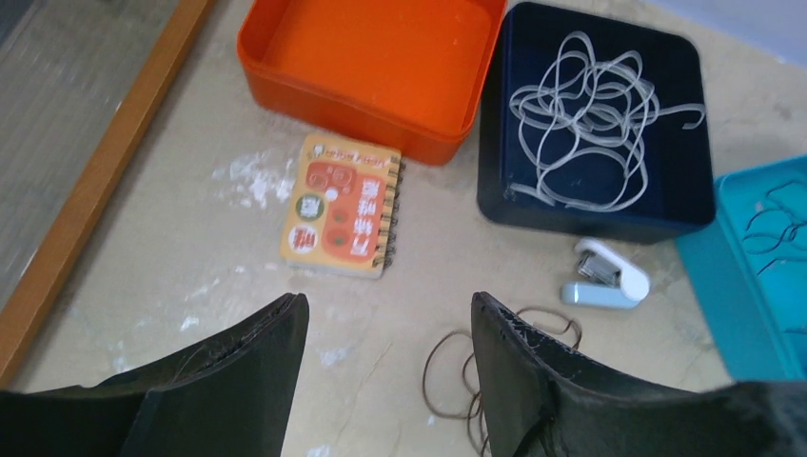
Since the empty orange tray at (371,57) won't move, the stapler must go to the left in the image to meet it.
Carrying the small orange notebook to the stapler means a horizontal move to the right in the frame.
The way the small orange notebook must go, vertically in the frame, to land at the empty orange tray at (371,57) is up.
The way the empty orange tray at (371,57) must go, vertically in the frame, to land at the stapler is down.
